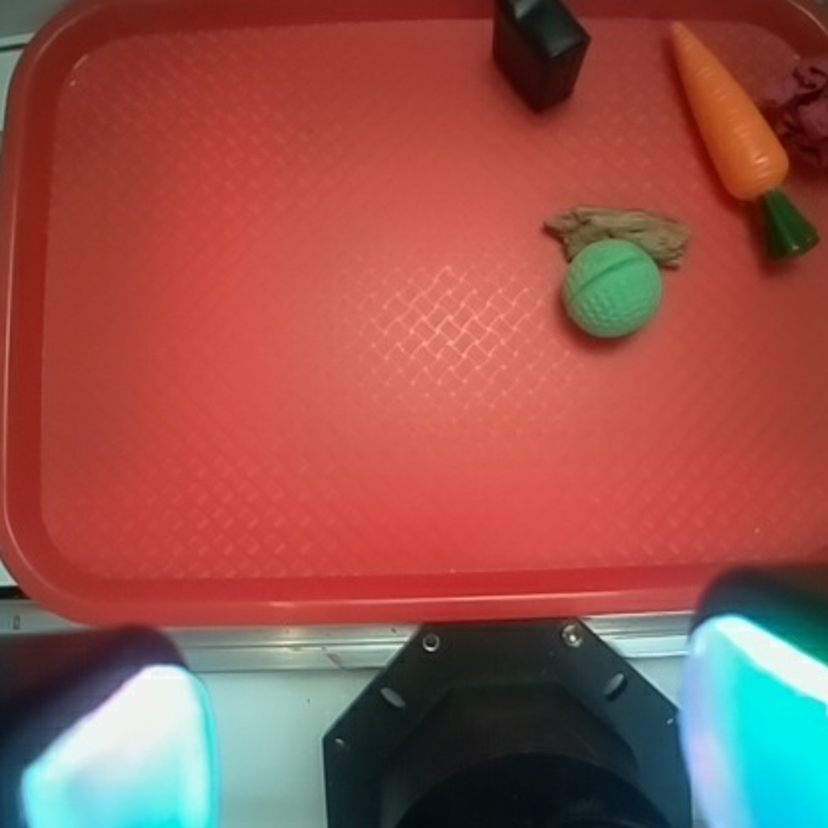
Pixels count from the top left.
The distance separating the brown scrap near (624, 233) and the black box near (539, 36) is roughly 3.5 in.
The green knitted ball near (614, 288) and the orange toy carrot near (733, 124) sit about 4.3 in from each other.
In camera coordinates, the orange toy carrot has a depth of 11.5 in.
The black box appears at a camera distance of 10.5 in.
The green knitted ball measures 1.6 in across.
